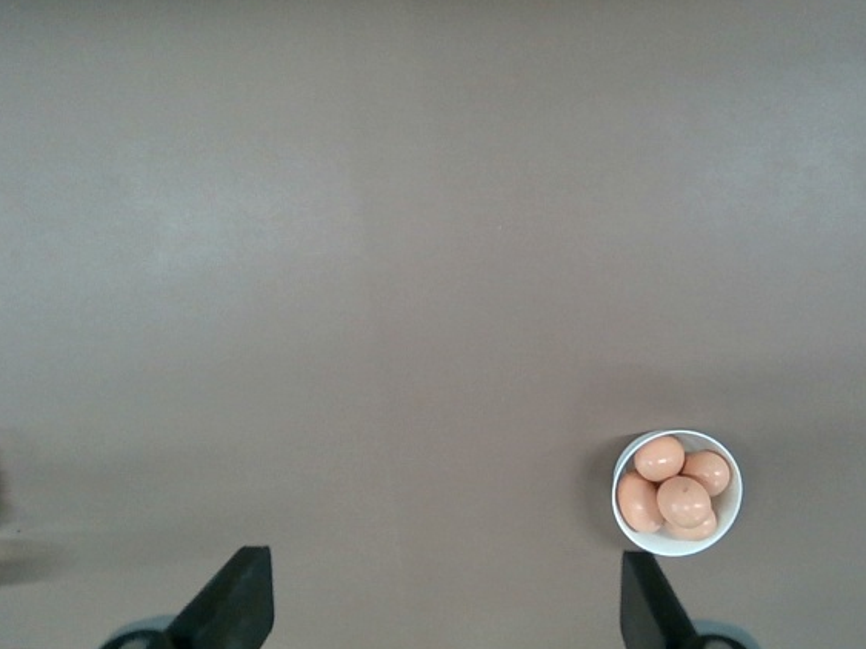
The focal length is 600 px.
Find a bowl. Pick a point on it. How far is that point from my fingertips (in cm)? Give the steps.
Where the fingertips would meet: at (452, 563), depth ≈ 16.4 cm
Bowl: at (657, 543), depth ≈ 54.0 cm
Ahead = object depth − fingertip depth = 54.0 − 16.4 = 37.6 cm
Right of the fingertips ≈ 16.2 cm
Down from the fingertips ≈ 12.0 cm
Total distance = √(ahead² + right² + down²) = √(37.6² + 16.2² + 12.0²) = 42.7 cm
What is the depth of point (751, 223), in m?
0.548
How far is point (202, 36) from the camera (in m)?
0.519
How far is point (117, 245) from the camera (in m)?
0.541
